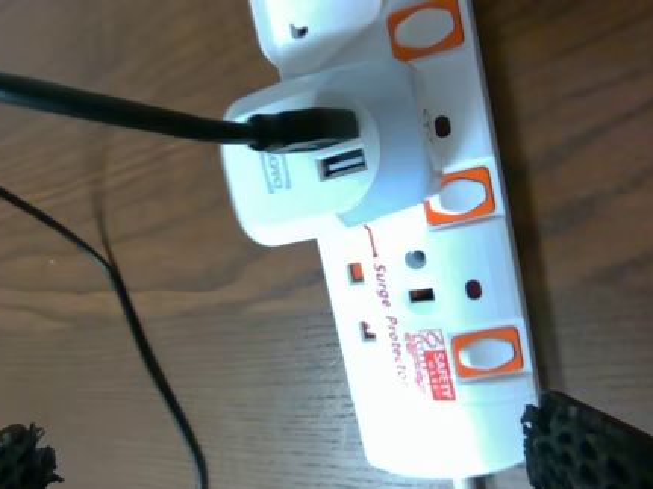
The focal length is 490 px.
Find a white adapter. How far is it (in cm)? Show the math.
Location: (309, 194)
Endpoints: (228, 178), (423, 126)
Size in the image = √((423 - 228)² + (178 - 126)²) = 202 px
Real size ≈ 6.4 cm
Depth = focal length × real size / size in the image = 490 × 6.4 / 202 = 15.5 cm
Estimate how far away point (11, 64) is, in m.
0.294
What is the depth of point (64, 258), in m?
0.306
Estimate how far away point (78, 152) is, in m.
0.280
